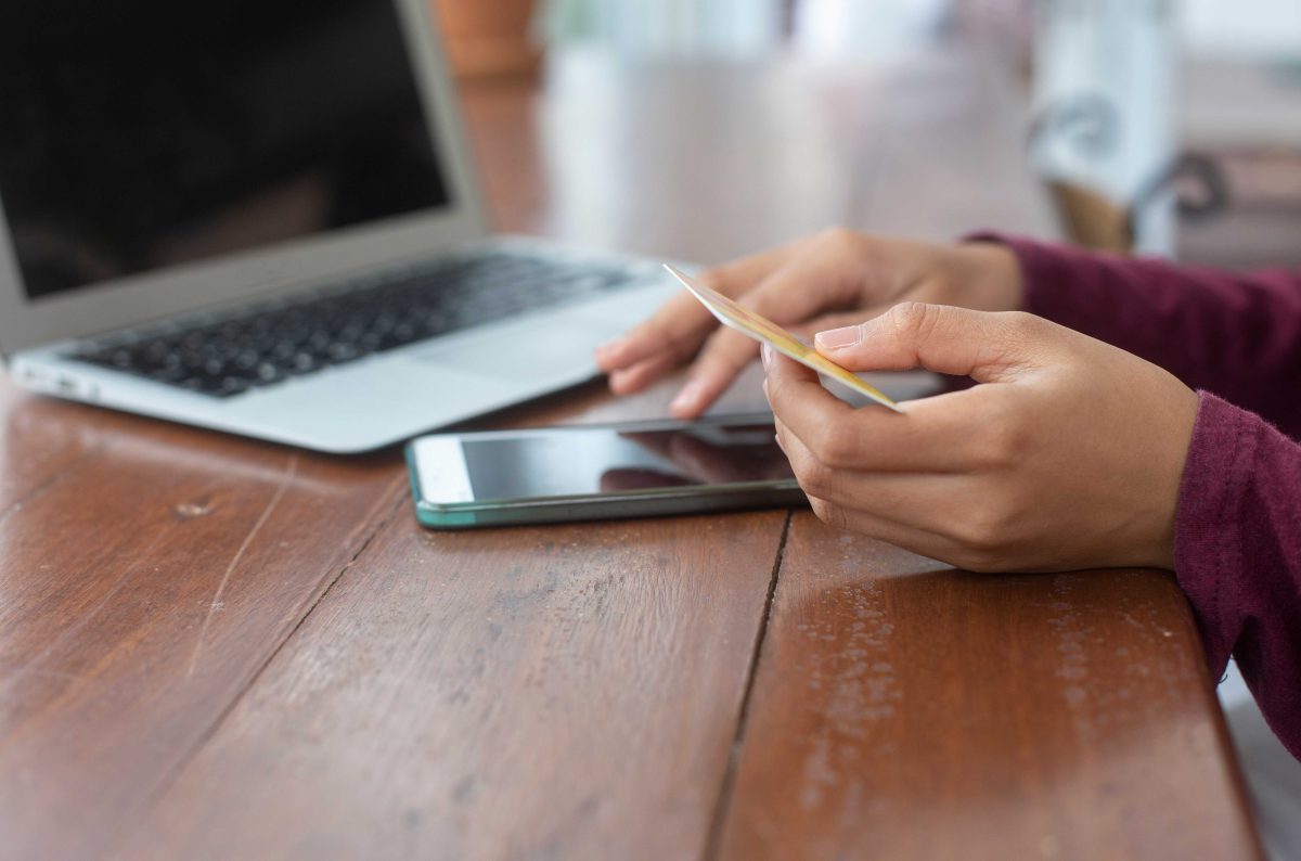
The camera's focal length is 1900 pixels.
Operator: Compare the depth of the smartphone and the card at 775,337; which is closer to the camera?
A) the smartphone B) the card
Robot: B
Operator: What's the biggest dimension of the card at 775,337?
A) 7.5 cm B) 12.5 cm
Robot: A
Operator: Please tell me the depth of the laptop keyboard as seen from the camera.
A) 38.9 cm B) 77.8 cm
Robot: B
